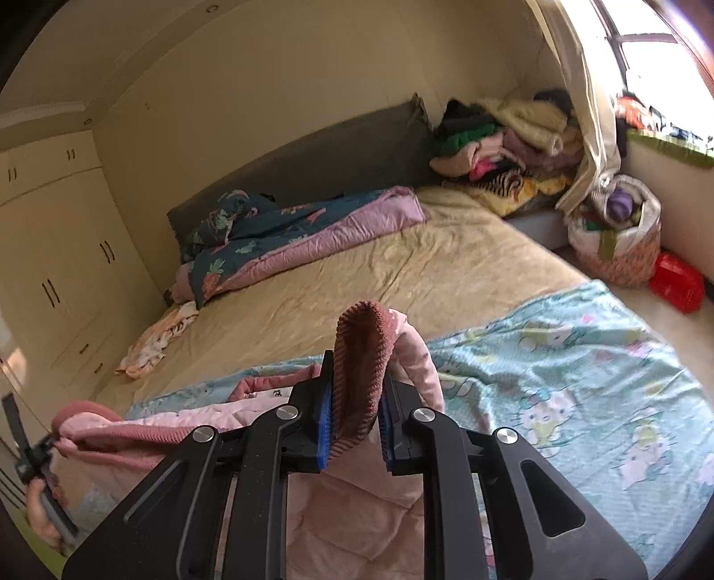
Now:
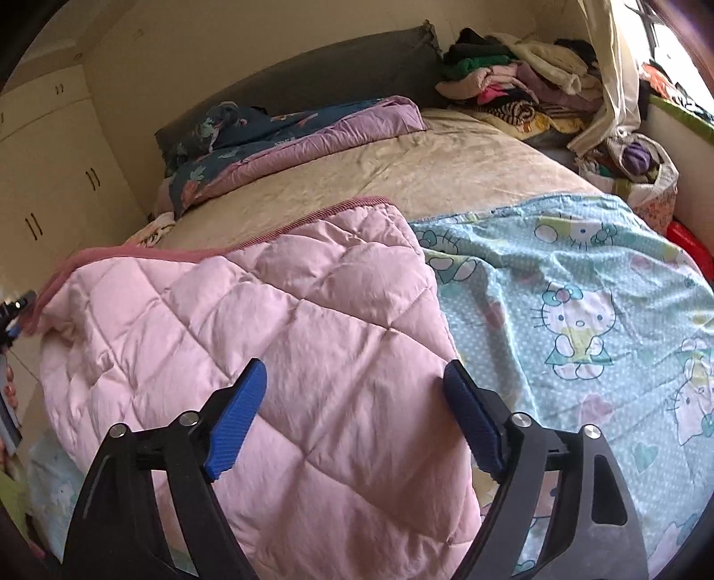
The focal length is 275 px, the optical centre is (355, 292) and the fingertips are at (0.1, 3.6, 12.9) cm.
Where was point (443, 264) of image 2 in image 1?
[449, 385]
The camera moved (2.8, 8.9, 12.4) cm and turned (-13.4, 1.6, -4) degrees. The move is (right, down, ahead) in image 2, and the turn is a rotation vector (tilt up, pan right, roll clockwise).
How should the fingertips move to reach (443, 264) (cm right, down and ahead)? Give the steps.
Match in image 1: (449, 385)
Lens distortion: too large to triangulate
Estimated depth ≈ 29.1 cm
Right of the camera ≈ 9.7 cm
Down from the camera ≈ -3.1 cm
Offset = (right, down, depth) - fingertips = (9.7, -3.1, 29.1) - (0.1, 3.6, 12.9) = (9.6, -6.7, 16.2) cm
Between the fingers? no
